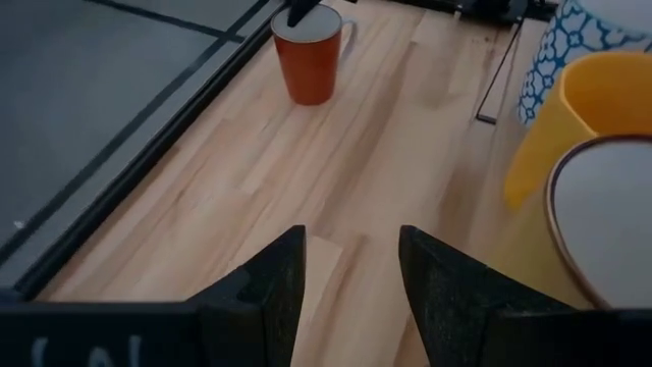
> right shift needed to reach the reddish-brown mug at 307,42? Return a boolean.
False
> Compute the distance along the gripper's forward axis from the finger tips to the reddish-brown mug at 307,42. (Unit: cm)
36.3
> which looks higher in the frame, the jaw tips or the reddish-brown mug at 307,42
The reddish-brown mug at 307,42
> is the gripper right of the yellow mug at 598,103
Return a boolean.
False
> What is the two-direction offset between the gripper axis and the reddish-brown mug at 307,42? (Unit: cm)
left by 3.9 and up by 8.6
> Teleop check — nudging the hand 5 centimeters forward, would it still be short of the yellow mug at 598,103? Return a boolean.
True
